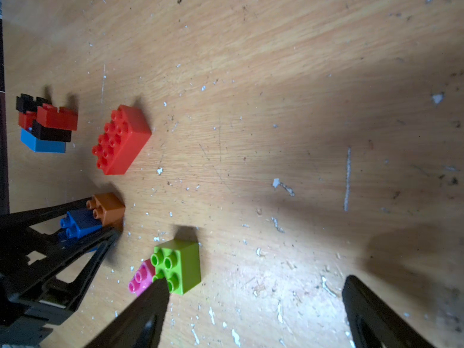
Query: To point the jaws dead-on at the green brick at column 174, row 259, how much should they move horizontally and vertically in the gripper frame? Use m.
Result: left 0.057 m, down 0.032 m
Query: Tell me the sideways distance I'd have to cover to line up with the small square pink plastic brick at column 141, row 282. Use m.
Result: left 0.091 m
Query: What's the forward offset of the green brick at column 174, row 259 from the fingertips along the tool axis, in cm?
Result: 4.4 cm
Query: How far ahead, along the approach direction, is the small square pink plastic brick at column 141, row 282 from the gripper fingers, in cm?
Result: 4.8 cm
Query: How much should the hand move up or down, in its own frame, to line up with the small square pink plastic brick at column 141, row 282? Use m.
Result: down 0.061 m
